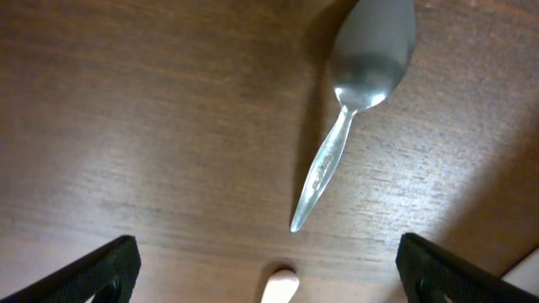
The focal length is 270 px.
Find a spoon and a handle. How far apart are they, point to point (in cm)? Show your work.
Spoon: at (373, 47), depth ~ 9.7 cm
Handle: at (330, 151), depth ~ 12.3 cm
Offset across the image ~ 3.8 cm
Depth offset = 12.3 - 9.7 = 2.6 cm
Total distance = sqrt(offset across the image**2 + depth offset**2) = sqrt(3.8**2 + 2.6**2) = 4.6 cm
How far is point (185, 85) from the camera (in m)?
0.119
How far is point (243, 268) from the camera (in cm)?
19.1
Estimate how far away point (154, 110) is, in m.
0.125
